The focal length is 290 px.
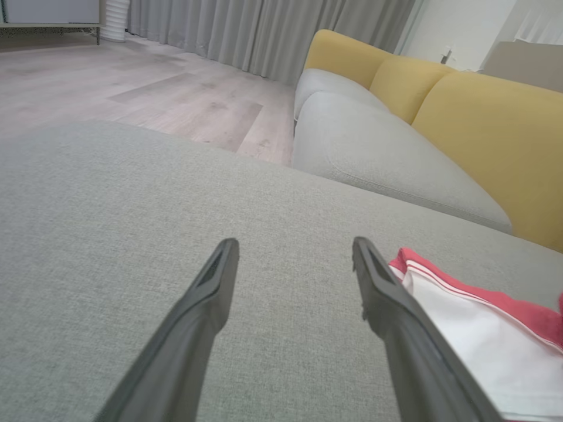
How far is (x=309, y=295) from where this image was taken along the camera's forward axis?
0.788 feet

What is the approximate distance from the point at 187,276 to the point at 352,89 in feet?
6.226

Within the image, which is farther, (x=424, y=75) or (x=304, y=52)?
(x=304, y=52)

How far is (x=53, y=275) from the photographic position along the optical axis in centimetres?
19.9

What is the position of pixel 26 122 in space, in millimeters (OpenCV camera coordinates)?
(-954, -331, 1084)

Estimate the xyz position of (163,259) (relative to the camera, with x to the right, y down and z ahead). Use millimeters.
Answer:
(-95, 39, 233)

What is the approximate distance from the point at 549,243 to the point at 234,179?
79.6cm

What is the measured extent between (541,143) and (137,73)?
228.9 cm

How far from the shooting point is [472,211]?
678 millimetres

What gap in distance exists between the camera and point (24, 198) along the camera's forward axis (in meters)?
0.254

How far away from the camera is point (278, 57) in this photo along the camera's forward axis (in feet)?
11.101

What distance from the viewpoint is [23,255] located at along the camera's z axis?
0.205m

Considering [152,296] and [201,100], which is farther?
[201,100]

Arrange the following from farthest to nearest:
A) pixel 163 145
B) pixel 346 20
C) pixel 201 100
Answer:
1. pixel 346 20
2. pixel 201 100
3. pixel 163 145

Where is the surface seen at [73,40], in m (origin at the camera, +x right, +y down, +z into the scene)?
(-1.680, -1.380, 2.346)

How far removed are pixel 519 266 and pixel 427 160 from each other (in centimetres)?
51.5

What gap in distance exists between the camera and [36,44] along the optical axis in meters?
1.962

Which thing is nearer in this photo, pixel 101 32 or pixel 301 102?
pixel 301 102

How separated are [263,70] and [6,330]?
3733 mm

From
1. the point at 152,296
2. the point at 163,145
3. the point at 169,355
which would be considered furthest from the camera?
the point at 163,145

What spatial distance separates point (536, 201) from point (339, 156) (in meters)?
0.539

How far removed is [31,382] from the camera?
0.149 metres

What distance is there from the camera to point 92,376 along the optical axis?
0.158 meters
